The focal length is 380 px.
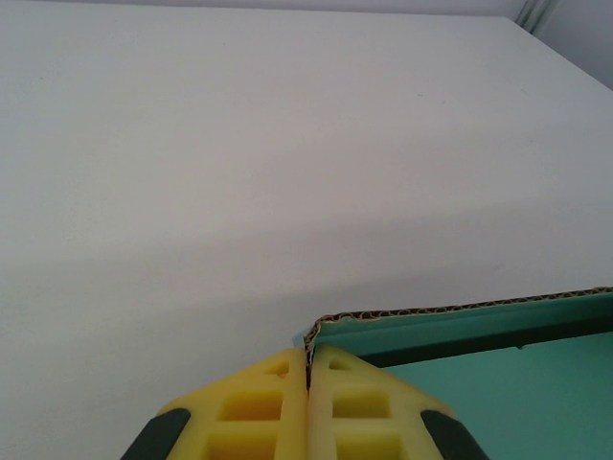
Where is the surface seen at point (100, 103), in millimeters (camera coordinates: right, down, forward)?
(-181, -113, 331)

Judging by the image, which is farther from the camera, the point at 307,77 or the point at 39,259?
the point at 307,77

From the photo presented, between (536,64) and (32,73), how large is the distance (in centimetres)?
62.5

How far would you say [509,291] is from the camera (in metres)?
0.264

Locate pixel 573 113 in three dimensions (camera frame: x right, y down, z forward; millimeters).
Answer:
(330, -142, 454)

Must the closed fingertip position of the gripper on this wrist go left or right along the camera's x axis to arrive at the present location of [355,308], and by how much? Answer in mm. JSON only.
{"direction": "right", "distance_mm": 31}

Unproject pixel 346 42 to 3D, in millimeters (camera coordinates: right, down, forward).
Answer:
(56, -243, 486)

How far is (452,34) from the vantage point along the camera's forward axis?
22.05 inches

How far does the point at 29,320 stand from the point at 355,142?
28.0 cm

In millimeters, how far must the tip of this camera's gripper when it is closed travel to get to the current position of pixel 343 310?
145

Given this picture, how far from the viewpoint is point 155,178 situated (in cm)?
28.3

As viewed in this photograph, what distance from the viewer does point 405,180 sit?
32.5cm

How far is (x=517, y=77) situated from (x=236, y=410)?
0.574 metres

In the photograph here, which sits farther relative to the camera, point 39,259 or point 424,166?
point 424,166

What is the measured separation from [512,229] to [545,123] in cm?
20.4

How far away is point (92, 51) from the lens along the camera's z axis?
384mm

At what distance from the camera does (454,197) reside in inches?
12.57

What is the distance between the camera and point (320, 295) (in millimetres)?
239

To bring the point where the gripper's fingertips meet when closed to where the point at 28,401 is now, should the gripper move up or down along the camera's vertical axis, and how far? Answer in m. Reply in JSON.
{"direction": "down", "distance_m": 0.047}

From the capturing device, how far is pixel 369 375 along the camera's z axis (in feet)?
0.249

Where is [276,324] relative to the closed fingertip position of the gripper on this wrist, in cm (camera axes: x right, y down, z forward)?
(-1.8, 2.1, 12.9)

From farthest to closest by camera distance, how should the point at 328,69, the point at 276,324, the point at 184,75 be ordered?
the point at 328,69
the point at 184,75
the point at 276,324

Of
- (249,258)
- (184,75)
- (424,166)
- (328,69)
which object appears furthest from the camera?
(328,69)

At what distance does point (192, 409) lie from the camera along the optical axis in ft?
0.211

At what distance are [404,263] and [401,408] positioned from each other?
0.210 meters

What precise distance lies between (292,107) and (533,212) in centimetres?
24.1

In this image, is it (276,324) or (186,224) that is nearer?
(276,324)
